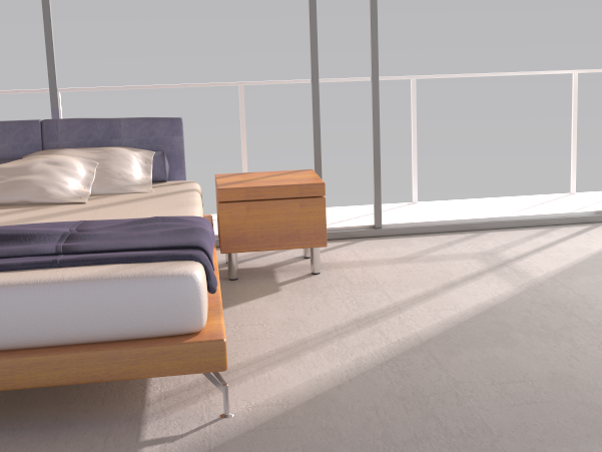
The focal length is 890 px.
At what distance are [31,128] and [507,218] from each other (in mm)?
3330

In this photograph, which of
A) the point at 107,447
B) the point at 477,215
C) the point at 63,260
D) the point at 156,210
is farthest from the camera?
the point at 477,215

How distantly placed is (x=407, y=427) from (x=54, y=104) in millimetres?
3615

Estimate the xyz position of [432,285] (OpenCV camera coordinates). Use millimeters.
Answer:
(747, 336, 5036)

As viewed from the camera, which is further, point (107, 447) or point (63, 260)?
point (63, 260)

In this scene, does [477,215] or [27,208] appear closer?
[27,208]

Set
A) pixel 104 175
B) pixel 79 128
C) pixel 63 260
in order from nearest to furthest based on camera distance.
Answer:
1. pixel 63 260
2. pixel 104 175
3. pixel 79 128

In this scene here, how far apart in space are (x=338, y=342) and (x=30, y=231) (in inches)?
57.9

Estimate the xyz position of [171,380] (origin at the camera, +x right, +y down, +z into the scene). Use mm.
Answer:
(-543, 650, 3807)

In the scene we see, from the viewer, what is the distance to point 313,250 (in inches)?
210

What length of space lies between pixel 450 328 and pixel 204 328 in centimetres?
137

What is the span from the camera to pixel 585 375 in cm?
365

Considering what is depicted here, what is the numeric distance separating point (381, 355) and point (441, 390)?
470mm

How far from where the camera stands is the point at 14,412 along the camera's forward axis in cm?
356

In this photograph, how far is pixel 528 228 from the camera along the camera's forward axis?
637cm

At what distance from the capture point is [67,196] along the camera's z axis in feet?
15.8

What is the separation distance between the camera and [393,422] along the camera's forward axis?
330cm

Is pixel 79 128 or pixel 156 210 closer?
pixel 156 210

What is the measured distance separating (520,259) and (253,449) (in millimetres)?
2892

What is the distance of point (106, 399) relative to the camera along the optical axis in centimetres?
364

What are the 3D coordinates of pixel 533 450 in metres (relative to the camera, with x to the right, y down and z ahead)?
(0.79, 0.77, 3.03)

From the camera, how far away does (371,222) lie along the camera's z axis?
639cm

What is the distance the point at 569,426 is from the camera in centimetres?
319
